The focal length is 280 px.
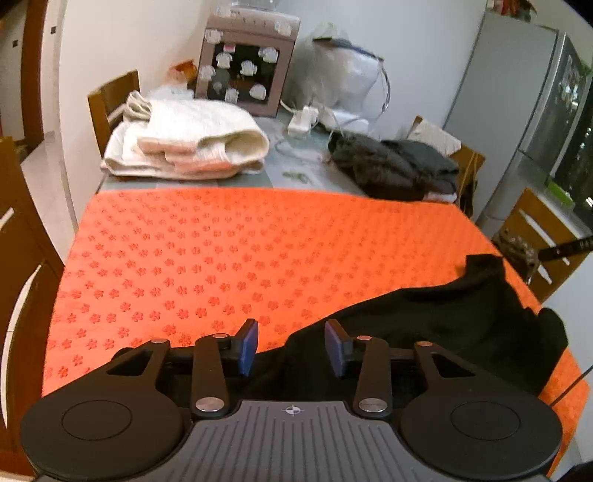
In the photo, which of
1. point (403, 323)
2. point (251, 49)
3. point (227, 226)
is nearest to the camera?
point (403, 323)

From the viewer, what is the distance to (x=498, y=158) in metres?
1.03

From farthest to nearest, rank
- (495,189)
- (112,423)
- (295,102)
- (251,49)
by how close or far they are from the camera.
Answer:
(495,189) → (295,102) → (251,49) → (112,423)

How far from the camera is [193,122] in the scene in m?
0.40

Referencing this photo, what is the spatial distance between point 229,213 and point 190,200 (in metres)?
0.06

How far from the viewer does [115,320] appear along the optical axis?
0.22 metres

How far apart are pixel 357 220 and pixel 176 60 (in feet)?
2.87

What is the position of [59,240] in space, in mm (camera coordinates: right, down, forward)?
(-1312, -100, 1149)

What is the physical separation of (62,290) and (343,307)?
31.4 centimetres

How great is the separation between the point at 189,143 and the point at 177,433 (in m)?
0.40

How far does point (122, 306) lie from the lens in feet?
0.77

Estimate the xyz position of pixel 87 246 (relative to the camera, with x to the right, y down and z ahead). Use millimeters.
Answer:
(-249, -15, 269)

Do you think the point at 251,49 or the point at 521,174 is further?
the point at 521,174

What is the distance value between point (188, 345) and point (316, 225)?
10.12 inches

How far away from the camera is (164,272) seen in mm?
278

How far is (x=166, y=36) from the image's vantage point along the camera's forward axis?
66.0cm

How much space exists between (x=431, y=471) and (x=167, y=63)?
1.12m

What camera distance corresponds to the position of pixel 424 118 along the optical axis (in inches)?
44.15

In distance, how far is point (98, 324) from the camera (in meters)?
0.21

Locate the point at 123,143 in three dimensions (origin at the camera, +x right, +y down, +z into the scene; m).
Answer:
(-0.287, -0.195, 0.376)

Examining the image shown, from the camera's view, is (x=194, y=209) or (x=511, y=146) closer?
(x=194, y=209)

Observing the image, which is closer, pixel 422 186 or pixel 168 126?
pixel 168 126

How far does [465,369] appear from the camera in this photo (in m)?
0.07
